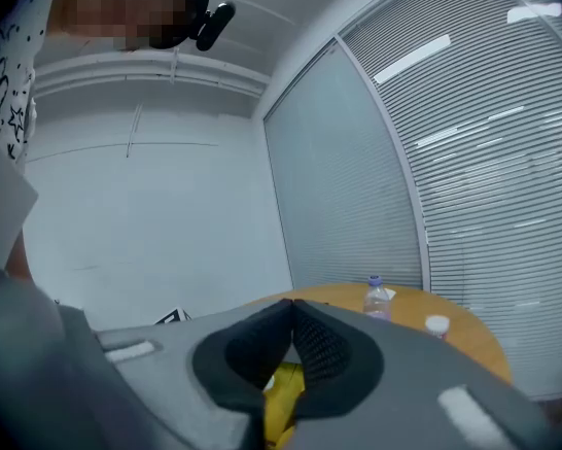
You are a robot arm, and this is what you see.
the point at (x=161, y=168) camera depth (feet): 4
depth to the point at (x=271, y=168) (feet): 5
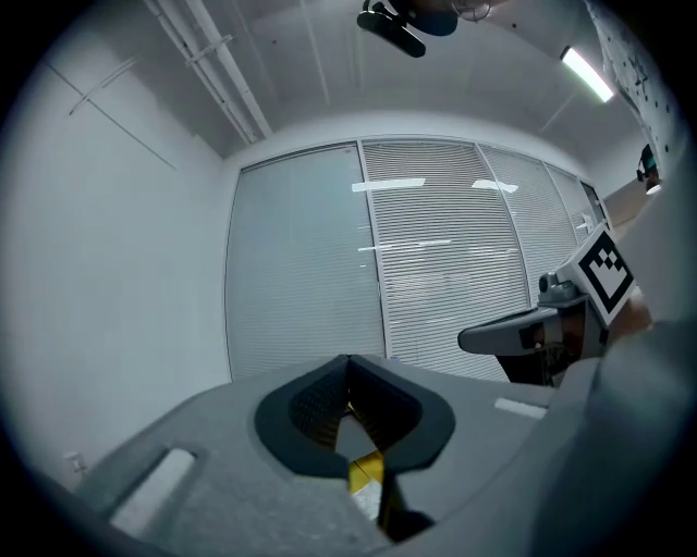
the point at (x=261, y=141) camera depth (feet): 4
depth to the point at (x=219, y=279) (feet): 3
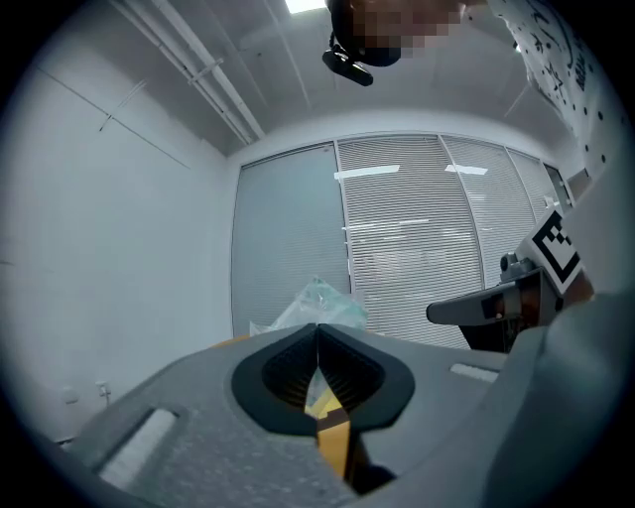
the point at (x=327, y=253) camera depth (feet): 4
depth to the point at (x=277, y=159) (feet): 5
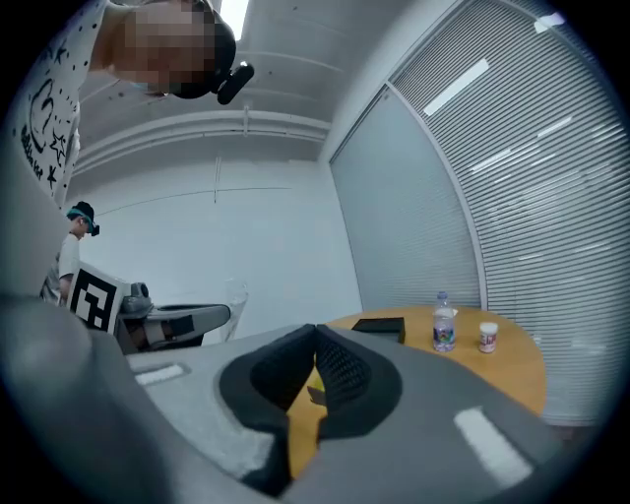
the point at (x=252, y=227) camera depth (feet): 5
depth to the point at (x=316, y=200) (feet): 6
